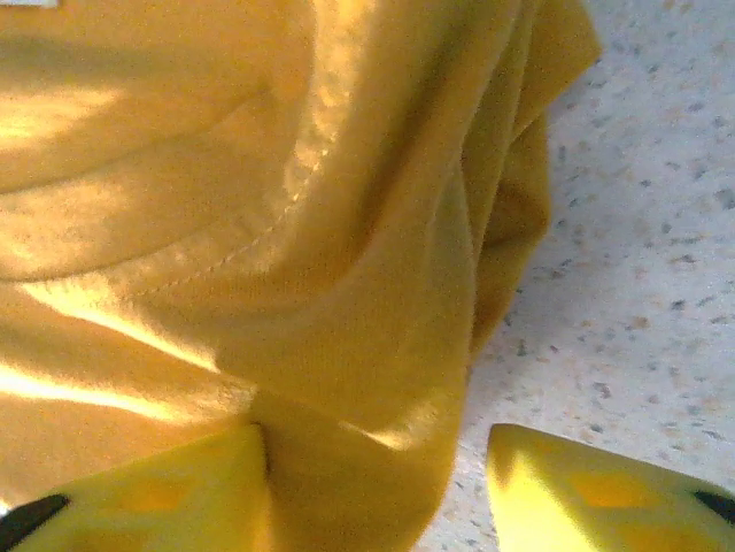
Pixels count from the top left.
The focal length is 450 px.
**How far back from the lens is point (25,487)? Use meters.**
0.11 m

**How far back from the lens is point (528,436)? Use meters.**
0.08 m

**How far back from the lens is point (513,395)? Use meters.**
0.12 m

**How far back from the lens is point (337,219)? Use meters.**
0.07 m

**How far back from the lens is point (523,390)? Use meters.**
0.12 m

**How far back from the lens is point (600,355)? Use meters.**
0.11 m

